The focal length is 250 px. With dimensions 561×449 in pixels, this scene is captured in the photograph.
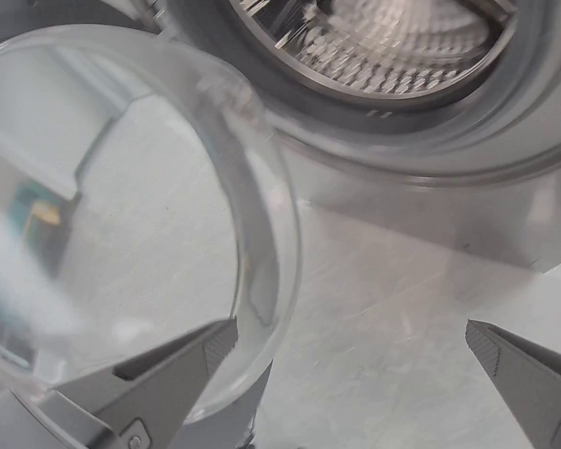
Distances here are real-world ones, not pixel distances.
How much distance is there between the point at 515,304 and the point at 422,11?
0.55 meters

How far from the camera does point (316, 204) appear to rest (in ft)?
2.09

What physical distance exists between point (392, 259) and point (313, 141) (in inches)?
12.50

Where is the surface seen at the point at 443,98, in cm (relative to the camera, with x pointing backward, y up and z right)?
(-18.7, 12.4, 15.4)

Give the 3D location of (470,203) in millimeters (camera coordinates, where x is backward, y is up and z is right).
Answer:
(-232, 21, 219)

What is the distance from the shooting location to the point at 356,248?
544mm

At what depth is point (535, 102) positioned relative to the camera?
92 millimetres

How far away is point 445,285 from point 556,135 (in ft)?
1.25

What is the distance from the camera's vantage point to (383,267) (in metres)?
0.49

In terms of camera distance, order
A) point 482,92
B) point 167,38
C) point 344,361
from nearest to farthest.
point 482,92 < point 167,38 < point 344,361

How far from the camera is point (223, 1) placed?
0.22 meters

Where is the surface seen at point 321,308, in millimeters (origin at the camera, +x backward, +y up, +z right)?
(-538, -188, 86)

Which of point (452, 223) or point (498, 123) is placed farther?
point (452, 223)

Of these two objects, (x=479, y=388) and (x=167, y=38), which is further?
(x=479, y=388)

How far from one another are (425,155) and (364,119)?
0.09 m

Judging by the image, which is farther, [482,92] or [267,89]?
[267,89]

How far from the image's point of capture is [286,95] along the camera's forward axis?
0.29 metres

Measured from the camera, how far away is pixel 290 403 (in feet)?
1.62

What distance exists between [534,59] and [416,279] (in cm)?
44.7

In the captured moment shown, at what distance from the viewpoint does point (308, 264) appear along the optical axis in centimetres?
59.9

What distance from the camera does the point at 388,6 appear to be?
300 millimetres

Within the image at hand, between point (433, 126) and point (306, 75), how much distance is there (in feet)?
0.63

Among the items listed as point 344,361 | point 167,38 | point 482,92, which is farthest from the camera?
point 344,361
